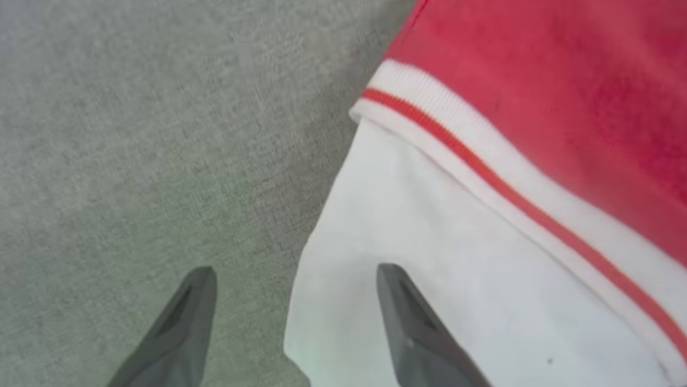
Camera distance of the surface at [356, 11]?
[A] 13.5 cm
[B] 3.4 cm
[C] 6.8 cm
A
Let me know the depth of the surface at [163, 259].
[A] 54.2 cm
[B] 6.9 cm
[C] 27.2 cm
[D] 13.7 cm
D
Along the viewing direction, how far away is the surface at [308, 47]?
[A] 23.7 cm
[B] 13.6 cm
B
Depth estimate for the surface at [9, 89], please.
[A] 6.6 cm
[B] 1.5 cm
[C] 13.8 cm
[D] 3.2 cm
C
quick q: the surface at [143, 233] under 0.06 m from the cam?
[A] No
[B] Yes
A
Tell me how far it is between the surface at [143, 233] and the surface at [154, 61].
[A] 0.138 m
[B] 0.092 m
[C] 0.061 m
C
